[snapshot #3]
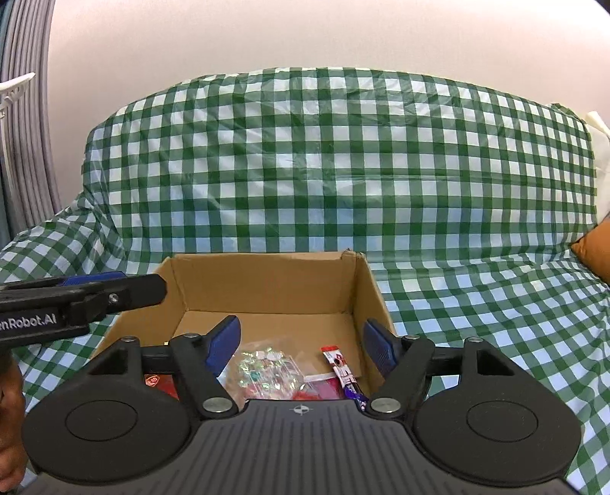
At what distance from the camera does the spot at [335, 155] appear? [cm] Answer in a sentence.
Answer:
I'd say 55.2 cm.
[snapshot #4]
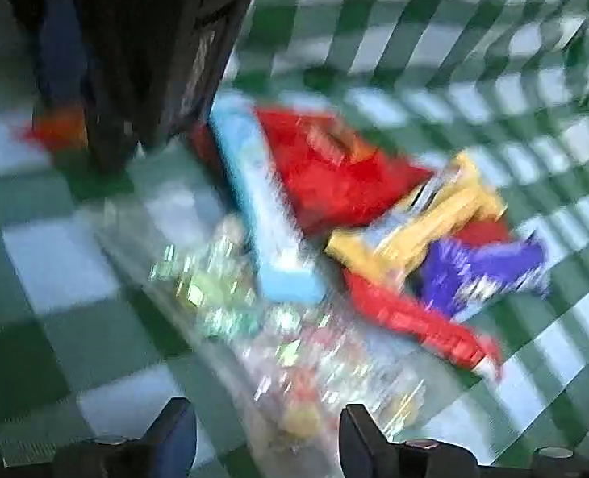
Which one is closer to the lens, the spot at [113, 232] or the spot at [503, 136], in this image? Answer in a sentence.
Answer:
The spot at [113, 232] is closer to the camera.
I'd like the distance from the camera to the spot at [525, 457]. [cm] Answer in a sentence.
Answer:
I'd say 24.6 cm.
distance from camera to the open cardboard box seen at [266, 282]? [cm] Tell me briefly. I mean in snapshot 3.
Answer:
Estimated at 40.4 cm.
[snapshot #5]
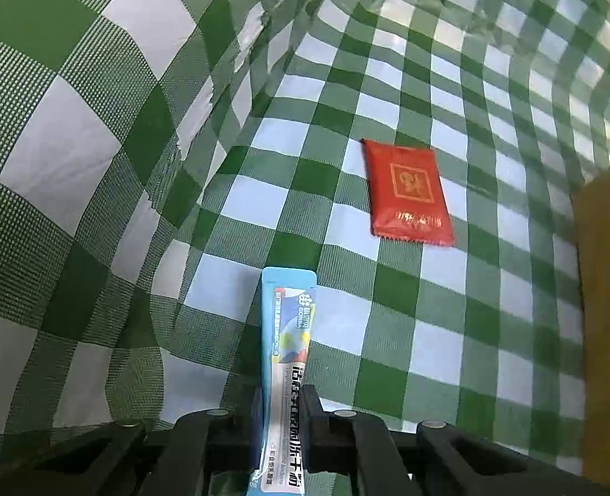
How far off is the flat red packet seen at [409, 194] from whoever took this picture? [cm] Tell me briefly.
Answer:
Roughly 25.6 cm from the viewpoint.
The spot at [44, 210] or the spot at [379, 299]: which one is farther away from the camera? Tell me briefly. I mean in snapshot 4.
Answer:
Farther: the spot at [379, 299]
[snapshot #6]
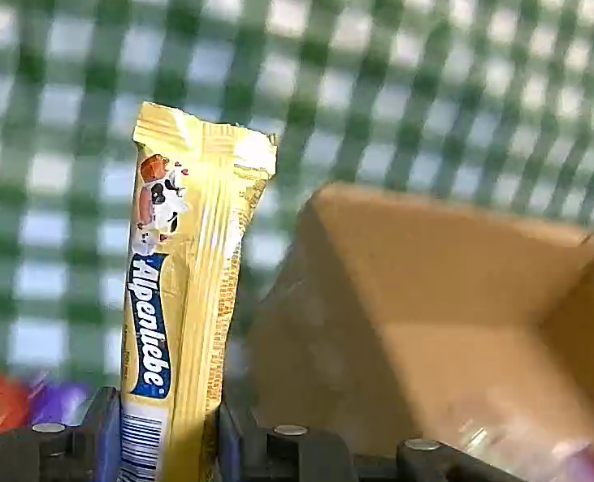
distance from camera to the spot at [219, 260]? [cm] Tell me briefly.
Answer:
About 13.1 cm.
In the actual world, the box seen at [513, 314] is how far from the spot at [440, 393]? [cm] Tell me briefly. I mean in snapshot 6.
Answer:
12.9 cm
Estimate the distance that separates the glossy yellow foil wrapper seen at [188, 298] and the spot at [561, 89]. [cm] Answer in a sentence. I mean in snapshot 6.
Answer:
It comes to 64.2 cm.
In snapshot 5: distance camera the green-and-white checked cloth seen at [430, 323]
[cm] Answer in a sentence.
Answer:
I'd say 22.0 cm.
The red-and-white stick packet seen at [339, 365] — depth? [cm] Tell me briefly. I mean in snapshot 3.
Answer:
Depth: 31.8 cm.
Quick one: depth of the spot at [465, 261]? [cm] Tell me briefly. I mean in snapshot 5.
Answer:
Estimated at 24.8 cm.
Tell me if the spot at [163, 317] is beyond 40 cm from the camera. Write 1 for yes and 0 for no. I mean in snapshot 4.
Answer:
0
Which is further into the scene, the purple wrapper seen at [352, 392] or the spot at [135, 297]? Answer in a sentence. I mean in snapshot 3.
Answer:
That would be the purple wrapper seen at [352, 392].
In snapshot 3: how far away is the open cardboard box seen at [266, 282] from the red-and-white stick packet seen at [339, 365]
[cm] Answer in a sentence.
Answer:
I get 15.8 cm.
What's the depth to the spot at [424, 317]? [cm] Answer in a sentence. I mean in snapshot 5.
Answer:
Its depth is about 22.1 cm.
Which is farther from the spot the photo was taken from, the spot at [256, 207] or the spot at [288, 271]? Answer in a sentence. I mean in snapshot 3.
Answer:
The spot at [256, 207] is further away.
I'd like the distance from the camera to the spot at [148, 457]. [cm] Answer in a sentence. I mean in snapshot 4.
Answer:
The camera is 9.2 cm from the spot at [148, 457].
